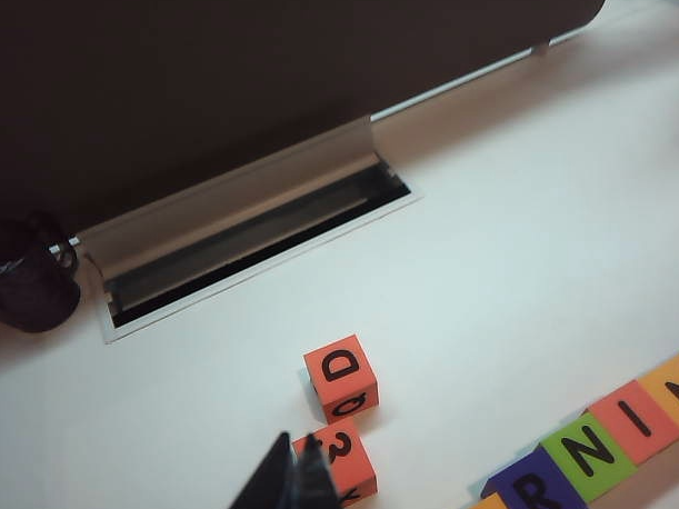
the surface at 522,373 to the surface at 538,222 straight line - 18.7 centimeters
the surface at 450,180 vs the surface at 522,373 closest - The surface at 522,373
the surface at 411,487 depth estimate - 42.4 centimeters
